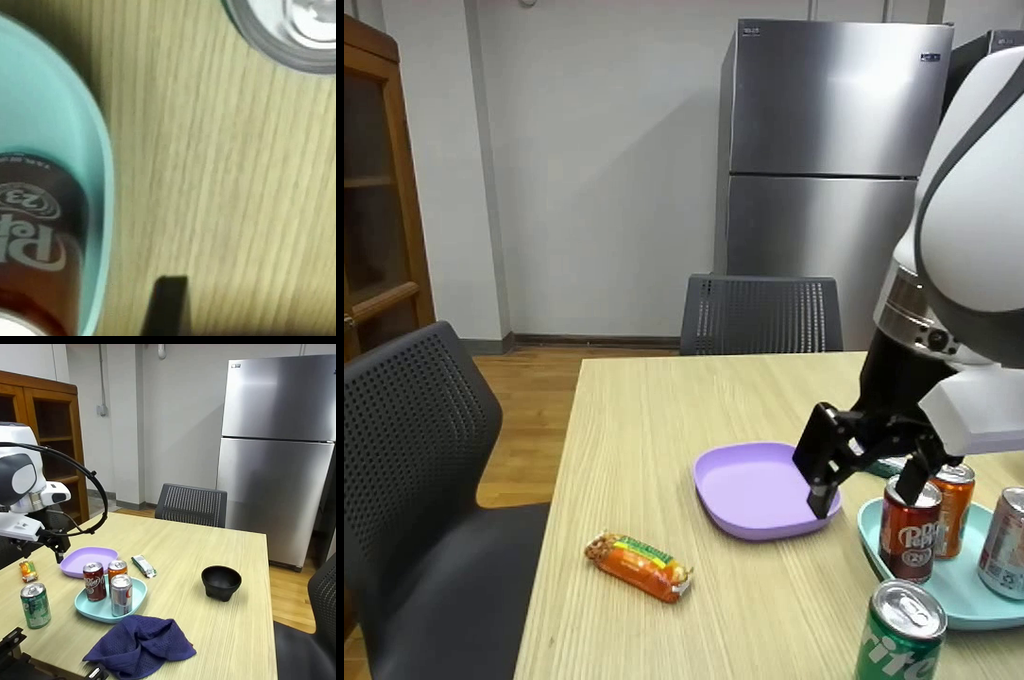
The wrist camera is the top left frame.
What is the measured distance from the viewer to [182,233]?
1.102 feet

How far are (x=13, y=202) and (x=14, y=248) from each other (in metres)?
0.030

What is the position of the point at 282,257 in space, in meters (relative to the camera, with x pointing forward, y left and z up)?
(0.339, -0.056, -0.043)

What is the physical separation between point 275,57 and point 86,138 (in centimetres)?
13.1

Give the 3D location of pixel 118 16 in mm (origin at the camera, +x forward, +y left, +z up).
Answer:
(292, 19, 60)

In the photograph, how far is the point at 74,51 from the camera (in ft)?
0.980

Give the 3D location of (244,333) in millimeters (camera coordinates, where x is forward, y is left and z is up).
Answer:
(360, -40, -86)

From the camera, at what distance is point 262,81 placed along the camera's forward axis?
0.992ft

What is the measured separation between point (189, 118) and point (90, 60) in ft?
0.156

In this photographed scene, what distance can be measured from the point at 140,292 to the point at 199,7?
142 mm

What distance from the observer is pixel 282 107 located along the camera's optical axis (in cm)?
30.7

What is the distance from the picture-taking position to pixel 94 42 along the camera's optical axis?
0.297 metres

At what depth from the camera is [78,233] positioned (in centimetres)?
28.4

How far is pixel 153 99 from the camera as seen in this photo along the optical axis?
0.308 m

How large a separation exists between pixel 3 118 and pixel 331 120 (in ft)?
0.459

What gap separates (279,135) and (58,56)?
0.101m

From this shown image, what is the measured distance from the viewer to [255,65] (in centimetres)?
29.9

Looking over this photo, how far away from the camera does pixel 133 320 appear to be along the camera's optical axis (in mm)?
359
